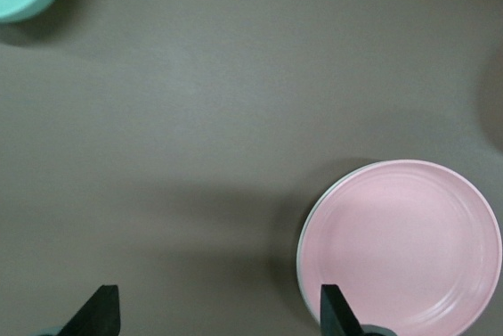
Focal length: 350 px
[request] Tell me the distance between the camera and the pink plate at (402, 233).
[reply] 35 centimeters
[request] how wide the pink plate at (402, 233) is?
[reply] 20 centimeters
